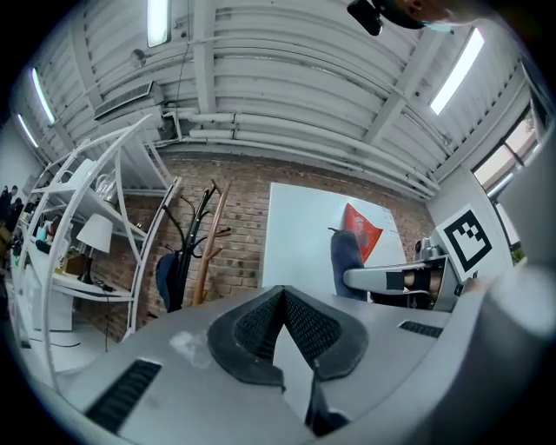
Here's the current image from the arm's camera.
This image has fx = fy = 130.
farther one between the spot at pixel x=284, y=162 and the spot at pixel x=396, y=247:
The spot at pixel x=284, y=162
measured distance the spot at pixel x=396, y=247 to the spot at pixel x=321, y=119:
1.569 m
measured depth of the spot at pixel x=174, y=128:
1.025 m
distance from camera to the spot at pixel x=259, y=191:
1.149 m
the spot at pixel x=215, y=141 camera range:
1.130 m
